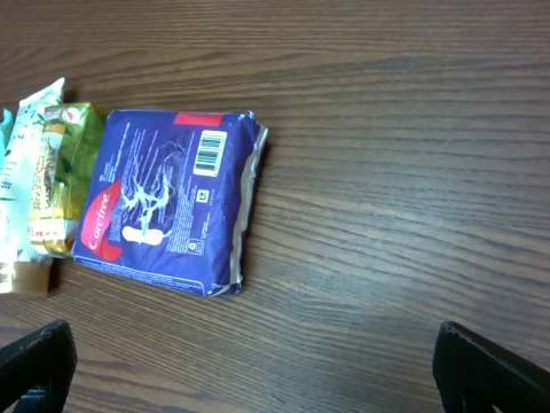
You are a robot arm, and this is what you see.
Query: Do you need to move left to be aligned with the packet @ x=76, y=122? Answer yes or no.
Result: yes
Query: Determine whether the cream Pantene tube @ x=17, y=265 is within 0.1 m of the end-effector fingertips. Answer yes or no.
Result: no
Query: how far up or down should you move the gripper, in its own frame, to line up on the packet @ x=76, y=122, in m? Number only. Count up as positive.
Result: 0.003
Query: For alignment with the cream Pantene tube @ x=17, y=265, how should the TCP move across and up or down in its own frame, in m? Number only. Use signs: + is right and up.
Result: (-0.199, -0.104)
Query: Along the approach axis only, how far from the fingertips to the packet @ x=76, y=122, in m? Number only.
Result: 0.247
